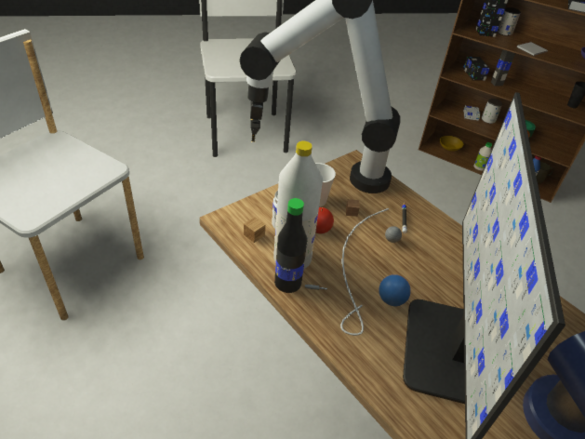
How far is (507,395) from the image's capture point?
0.637 m

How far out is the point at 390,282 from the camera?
1058 mm

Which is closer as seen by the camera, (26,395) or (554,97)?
(26,395)

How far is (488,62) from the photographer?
2.610m

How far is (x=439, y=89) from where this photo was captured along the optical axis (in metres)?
2.654

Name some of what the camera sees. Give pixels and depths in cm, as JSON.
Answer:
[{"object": "cube", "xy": [254, 229], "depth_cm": 118.3}, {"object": "bottle", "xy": [291, 249], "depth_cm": 100.6}, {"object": "ball", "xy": [394, 290], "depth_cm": 104.9}]

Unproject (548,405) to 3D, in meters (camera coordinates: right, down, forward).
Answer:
(0.455, 0.332, 0.904)

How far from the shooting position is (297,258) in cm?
102.6

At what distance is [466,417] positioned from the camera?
78.6cm

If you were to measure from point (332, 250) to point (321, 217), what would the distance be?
83mm

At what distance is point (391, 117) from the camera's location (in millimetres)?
1252

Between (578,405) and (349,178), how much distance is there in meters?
0.784

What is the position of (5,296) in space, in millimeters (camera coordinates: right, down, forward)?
(-1093, 292, 1932)

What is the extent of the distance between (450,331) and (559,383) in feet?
0.717

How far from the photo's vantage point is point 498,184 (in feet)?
2.925

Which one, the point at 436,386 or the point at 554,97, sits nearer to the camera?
the point at 436,386

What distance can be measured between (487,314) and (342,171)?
722 mm

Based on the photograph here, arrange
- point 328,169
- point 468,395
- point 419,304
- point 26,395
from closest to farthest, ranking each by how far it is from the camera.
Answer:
point 468,395, point 419,304, point 328,169, point 26,395
